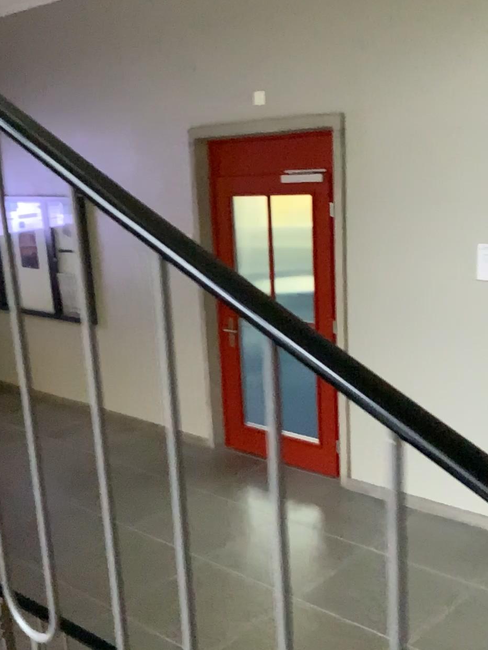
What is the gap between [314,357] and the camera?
806 mm

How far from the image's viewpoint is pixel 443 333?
16.4 ft

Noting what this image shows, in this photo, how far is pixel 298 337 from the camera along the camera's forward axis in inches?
32.9

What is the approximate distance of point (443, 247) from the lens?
492 cm

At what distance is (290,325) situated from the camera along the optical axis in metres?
0.84

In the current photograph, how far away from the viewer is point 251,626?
3828 mm

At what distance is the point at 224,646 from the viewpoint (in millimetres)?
3746

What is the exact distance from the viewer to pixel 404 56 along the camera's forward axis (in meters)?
4.89

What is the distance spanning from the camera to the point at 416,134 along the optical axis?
16.1 ft
